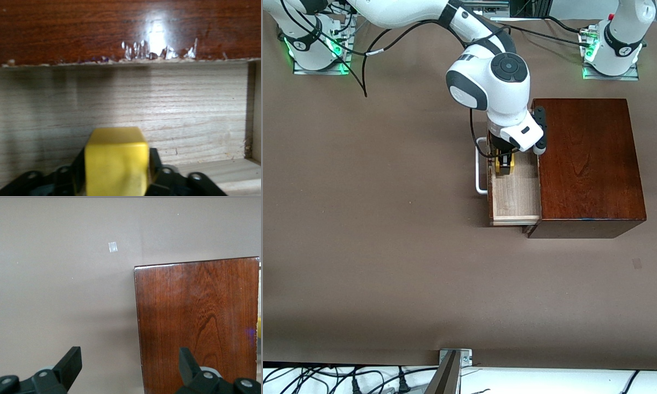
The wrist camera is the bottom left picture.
Of the spot at pixel (23, 370) and the spot at pixel (159, 368), the one nearer the lens is the spot at pixel (159, 368).
The box at (197, 322) appears at a camera distance of 35.6 centimetres.
The z-distance from the camera to the spot at pixel (237, 221) is 53.3 centimetres.
Going straight from the spot at pixel (76, 275) to the box at (197, 322) covers 39.7 centimetres.
The range from the camera to the spot at pixel (76, 275) is 55.3 centimetres.
Comparing the spot at pixel (78, 351) and the spot at pixel (184, 330), the smaller distance from the camera belongs to the spot at pixel (78, 351).
